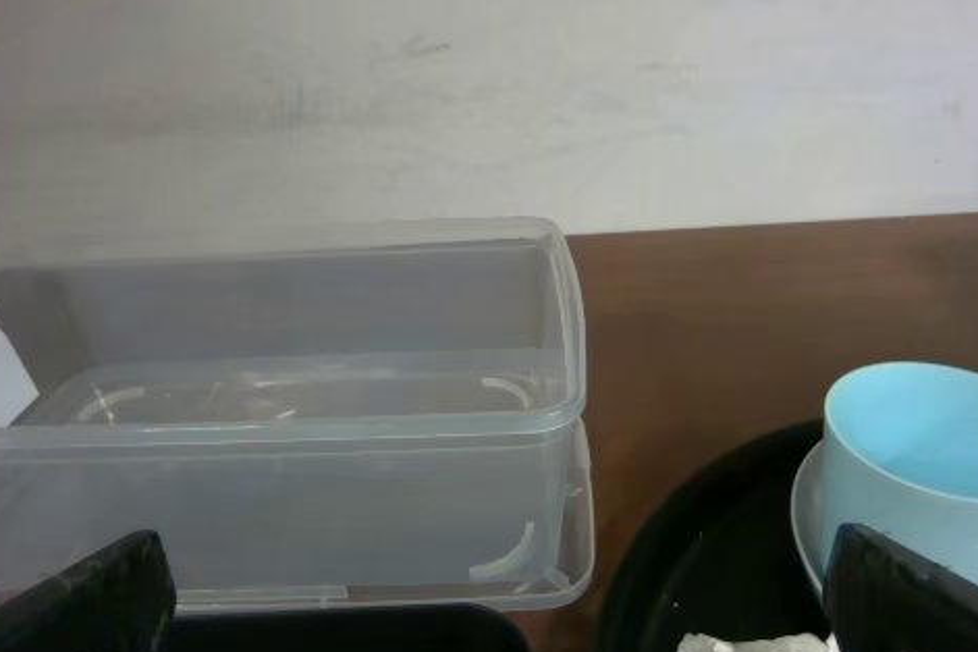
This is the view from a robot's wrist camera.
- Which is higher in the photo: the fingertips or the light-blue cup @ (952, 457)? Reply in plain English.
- In the photo, the light-blue cup @ (952, 457) appears higher than the fingertips.
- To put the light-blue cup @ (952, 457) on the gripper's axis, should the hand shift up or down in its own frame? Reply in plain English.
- To aim directly at the light-blue cup @ (952, 457), the end effector must shift, in its own frame, down.
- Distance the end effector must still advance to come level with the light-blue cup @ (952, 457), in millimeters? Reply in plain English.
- The forward distance from the fingertips along the tool axis to the light-blue cup @ (952, 457) is 144 mm.
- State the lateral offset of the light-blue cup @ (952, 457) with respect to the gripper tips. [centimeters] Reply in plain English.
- With respect to the gripper tips, the lateral displacement of the light-blue cup @ (952, 457) is 17.8 cm right.
